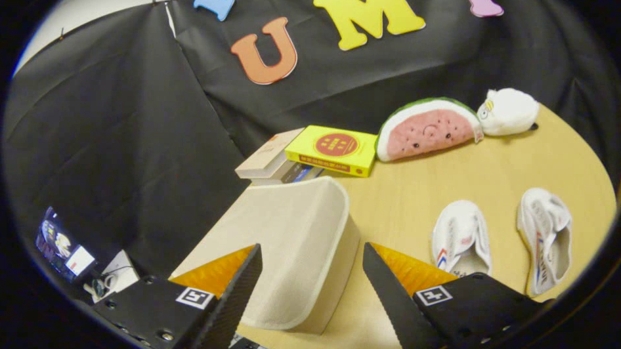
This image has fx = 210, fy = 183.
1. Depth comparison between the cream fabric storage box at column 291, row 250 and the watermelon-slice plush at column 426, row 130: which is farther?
the watermelon-slice plush
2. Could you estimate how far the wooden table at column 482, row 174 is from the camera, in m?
Roughly 0.371 m.
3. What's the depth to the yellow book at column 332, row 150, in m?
That's 0.619 m.
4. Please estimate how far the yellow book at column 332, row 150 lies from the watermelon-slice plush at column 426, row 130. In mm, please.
Roughly 275 mm in a straight line.
